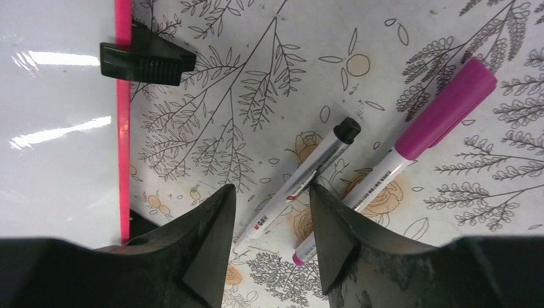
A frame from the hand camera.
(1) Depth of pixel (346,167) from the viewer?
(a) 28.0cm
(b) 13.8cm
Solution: b
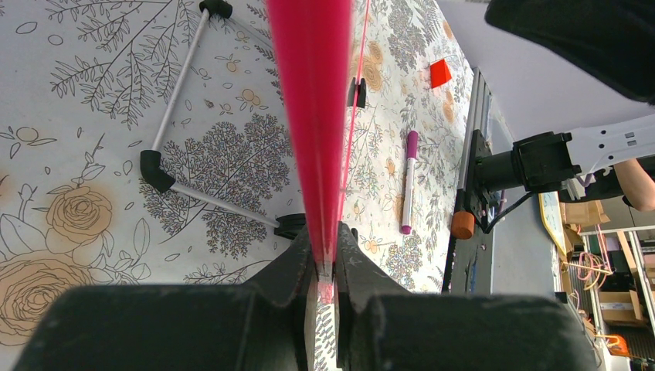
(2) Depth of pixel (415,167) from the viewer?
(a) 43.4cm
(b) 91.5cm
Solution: a
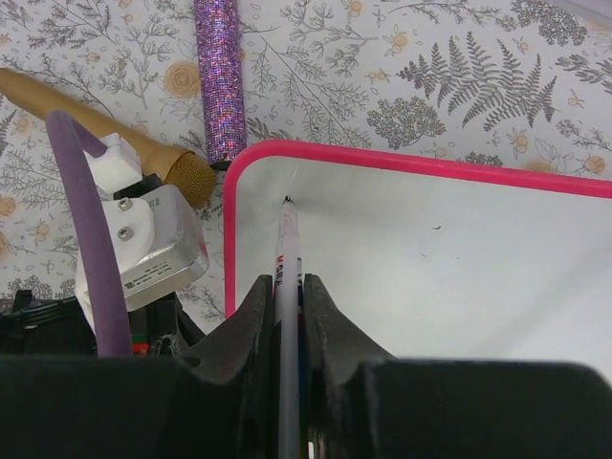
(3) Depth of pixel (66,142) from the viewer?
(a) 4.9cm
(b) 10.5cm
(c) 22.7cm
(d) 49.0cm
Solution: b
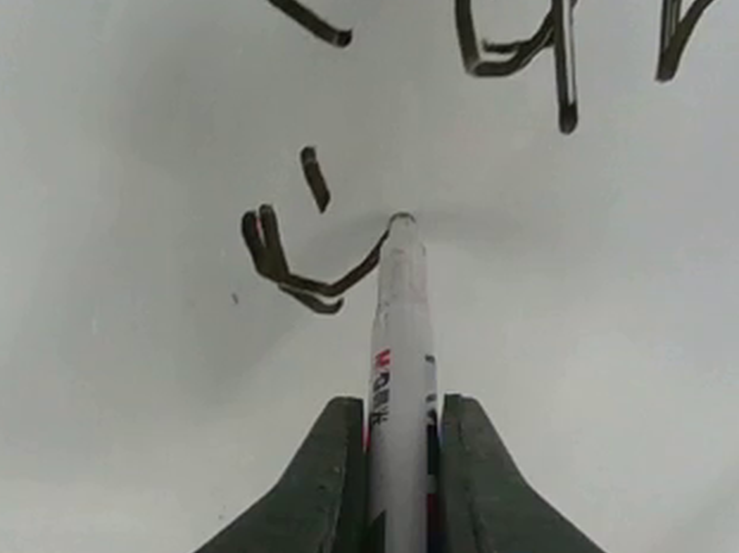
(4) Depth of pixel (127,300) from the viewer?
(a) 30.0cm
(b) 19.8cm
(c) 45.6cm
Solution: b
